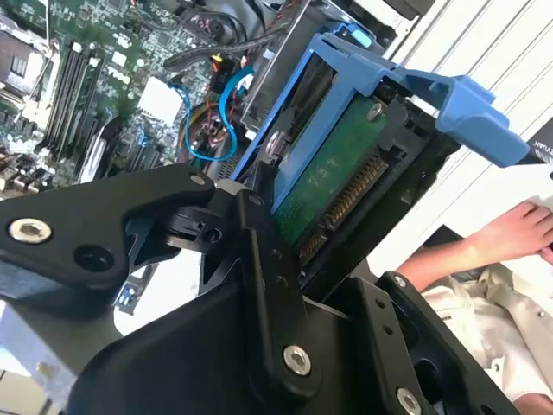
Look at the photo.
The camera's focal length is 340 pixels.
**Question:** How far away from the viewer does point (421, 313) sit?
**Answer:** Approximately 10.6 centimetres.

**Question:** How much distance separates the camera from point (131, 196)?
**Answer:** It's about 8.6 centimetres away.

**Question:** Camera-wise, point (526, 119) or point (247, 344), which is closer?
**Answer:** The nearer one is point (247, 344).

**Question:** What's the depth to point (353, 109)?
**Answer:** It's roughly 11.3 centimetres from the lens.

**Question:** Estimate the distance between the camera and point (220, 347).
**Answer:** Its depth is about 6.8 centimetres.

**Question:** What is the distance between the camera and point (306, 277)?
**Answer:** Its depth is about 11.2 centimetres.

**Question:** Point (306, 277) is how far from point (526, 119)?
**Answer:** Just about 48.7 centimetres.

**Question:** Measure how far point (421, 313) and point (247, 344) are from each other.
**Answer:** ~6.3 centimetres

